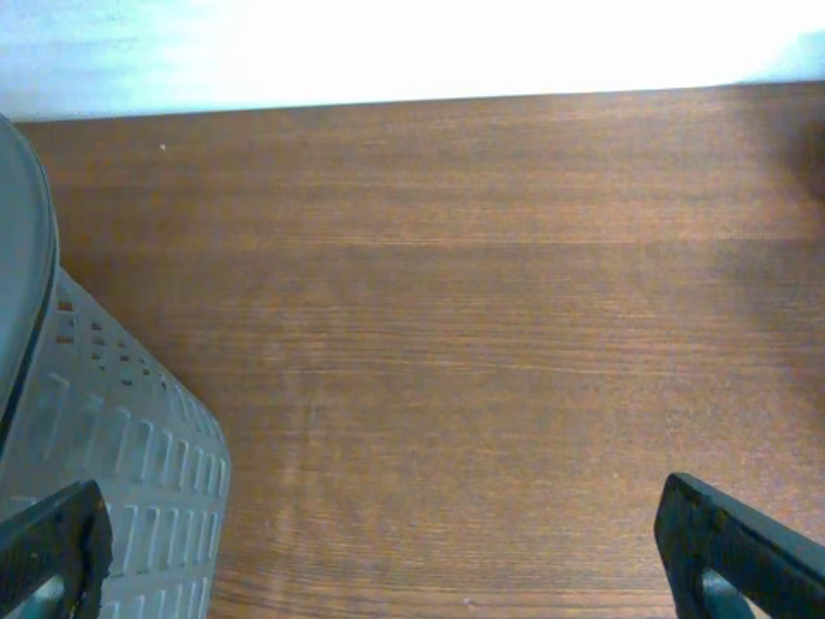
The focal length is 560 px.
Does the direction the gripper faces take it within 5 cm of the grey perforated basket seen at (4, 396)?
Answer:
No
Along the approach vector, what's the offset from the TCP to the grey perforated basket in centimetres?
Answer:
Around 4.5 cm to go.
